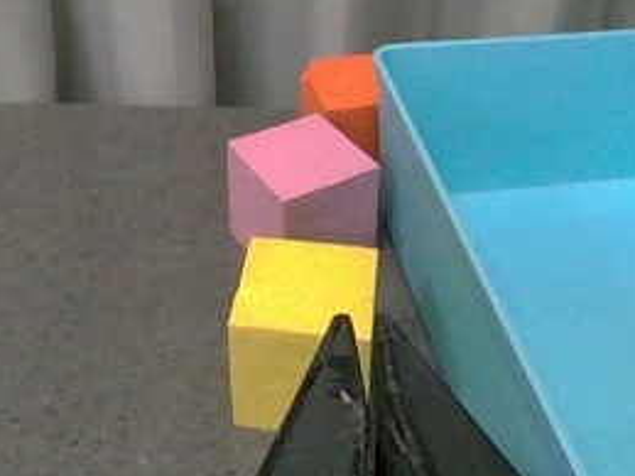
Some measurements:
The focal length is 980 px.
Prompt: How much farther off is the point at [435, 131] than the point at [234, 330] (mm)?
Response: 150

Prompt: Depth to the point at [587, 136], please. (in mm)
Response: 569

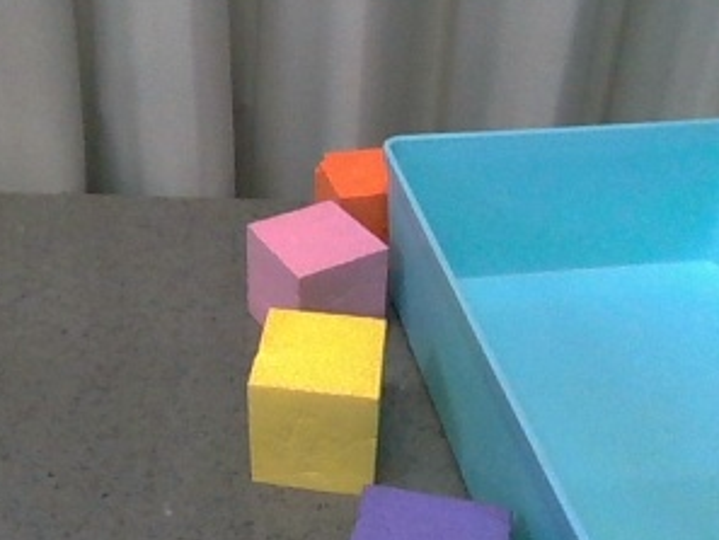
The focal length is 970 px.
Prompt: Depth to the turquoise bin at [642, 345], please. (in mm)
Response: 562

